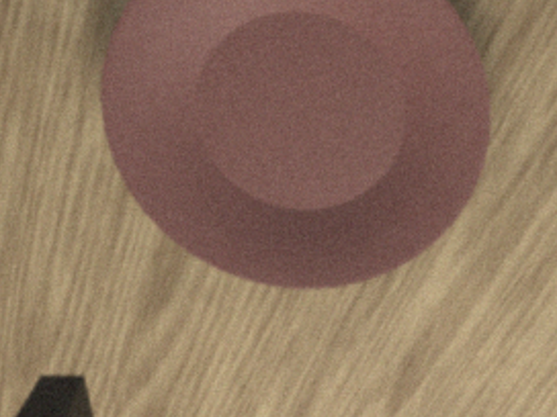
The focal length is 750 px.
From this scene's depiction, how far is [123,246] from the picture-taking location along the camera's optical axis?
40.3 cm

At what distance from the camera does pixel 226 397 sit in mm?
450

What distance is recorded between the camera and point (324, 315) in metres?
0.411

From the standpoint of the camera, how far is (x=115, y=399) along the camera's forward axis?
1.509 feet

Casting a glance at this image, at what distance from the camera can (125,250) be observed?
404 mm

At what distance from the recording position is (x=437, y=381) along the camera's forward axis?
0.425 meters

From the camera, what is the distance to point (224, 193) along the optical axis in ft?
1.222

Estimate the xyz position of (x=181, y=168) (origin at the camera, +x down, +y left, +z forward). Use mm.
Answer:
(-18, 45, 365)

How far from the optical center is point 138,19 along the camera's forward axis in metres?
0.324
